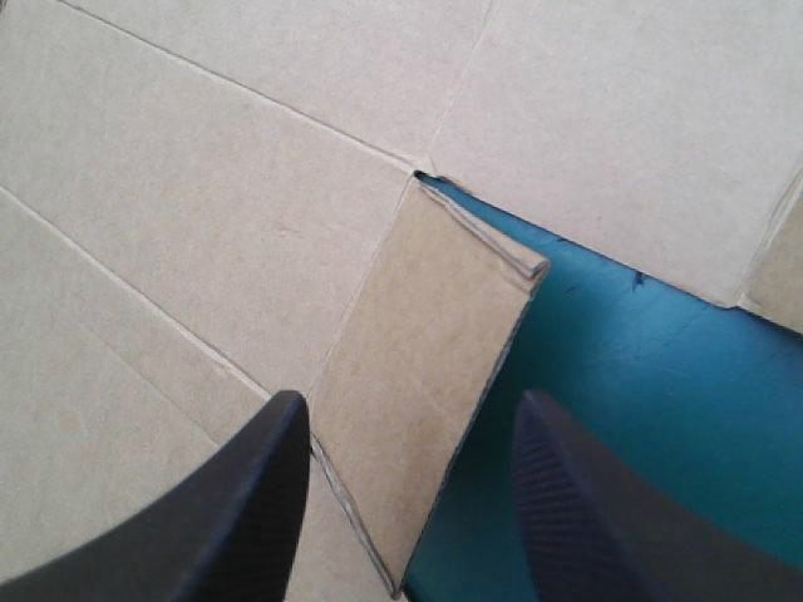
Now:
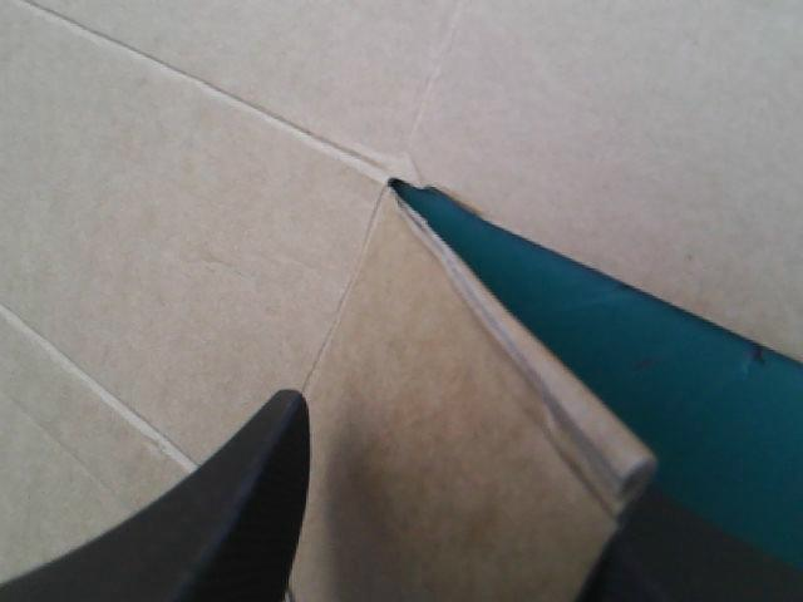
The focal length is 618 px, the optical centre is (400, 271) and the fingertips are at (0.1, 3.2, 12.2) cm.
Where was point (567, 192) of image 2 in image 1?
[527, 179]
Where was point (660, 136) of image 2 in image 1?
[584, 145]
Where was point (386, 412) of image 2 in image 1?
[403, 305]
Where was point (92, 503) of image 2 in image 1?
[161, 420]
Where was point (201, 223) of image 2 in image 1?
[278, 203]
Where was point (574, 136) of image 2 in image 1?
[533, 144]
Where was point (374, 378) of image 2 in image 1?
[396, 290]
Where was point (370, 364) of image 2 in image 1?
[393, 283]
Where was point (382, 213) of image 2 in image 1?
[407, 193]
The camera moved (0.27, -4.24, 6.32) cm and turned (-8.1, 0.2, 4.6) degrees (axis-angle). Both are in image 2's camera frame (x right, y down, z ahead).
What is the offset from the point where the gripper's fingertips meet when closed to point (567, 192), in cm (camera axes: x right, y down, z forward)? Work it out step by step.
In image 1: (527, 179)
Lens distortion: small
Corrected for the turn = (527, 179) rotated by (8.1, -0.2, -4.6) degrees = (517, 77)
Parallax in y = 77 - 192 = -115 px
Pixels from centre = 77 - 271 = -194 px
Depth = (focal length · move down - pixels from centre · move ahead) / parallax = (618 · (-4.24) - (-194) · 6.32) / (-115) = (-2620.32 - (-1226.08)) / (-115) = -1394.24 / (-115) = 12.1 cm
Right of the camera = (x - centre x) · depth / focal length = (567 - 400) · 12.1 / 618 = 3.3 cm
Down from the camera = (y - centre y) · depth / focal length = (192 - 271) · 12.1 / 618 = -1.5 cm
Offset = (right, down, depth) - fingertips = (3.3, -1.5, 12.1) - (0.1, 3.2, 12.2) = (3.2, -4.7, -0.1) cm
Between the fingers? no
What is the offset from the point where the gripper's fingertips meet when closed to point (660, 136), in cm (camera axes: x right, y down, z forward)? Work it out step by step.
In image 1: (584, 145)
Lens distortion: small
Corrected for the turn = (584, 145) rotated by (8.1, -0.2, -4.6) degrees = (575, 36)
Parallax in y = 36 - 136 = -100 px
Pixels from centre = 36 - 271 = -235 px
Depth = (focal length · move down - pixels from centre · move ahead) / parallax = (618 · (-4.24) - (-235) · 6.32) / (-100) = (-2620.32 - (-1485.2)) / (-100) = -1135.12 / (-100) = 11.4 cm
Right of the camera = (x - centre x) · depth / focal length = (660 - 400) · 11.4 / 618 = 4.8 cm
Down from the camera = (y - centre y) · depth / focal length = (136 - 271) · 11.4 / 618 = -2.5 cm
Offset = (right, down, depth) - fingertips = (4.8, -2.5, 11.4) - (0.1, 3.2, 12.2) = (4.7, -5.7, -0.8) cm
Between the fingers? no
